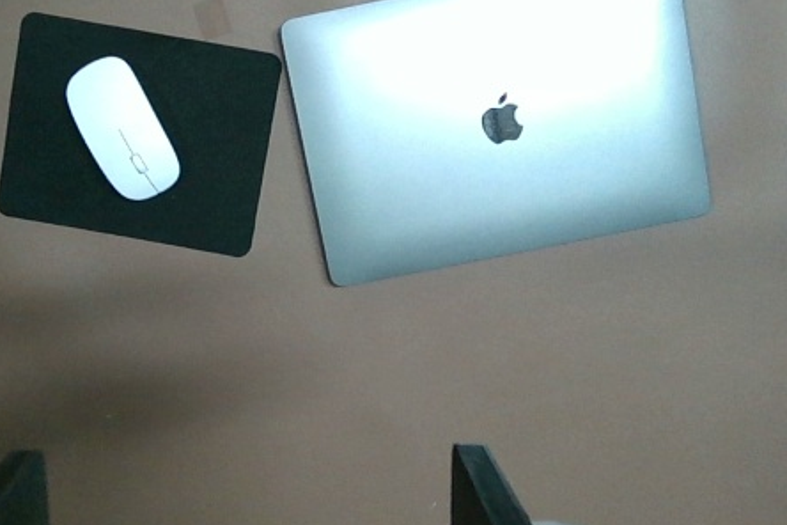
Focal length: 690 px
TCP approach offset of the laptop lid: 37.2 centimetres.
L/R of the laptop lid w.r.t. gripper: Right.
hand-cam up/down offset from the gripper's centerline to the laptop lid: Up by 9.6 centimetres.
